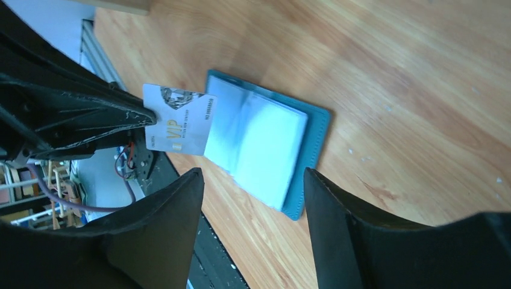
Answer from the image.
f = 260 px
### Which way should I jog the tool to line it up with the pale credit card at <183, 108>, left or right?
left

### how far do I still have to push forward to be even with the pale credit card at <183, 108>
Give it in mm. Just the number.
70

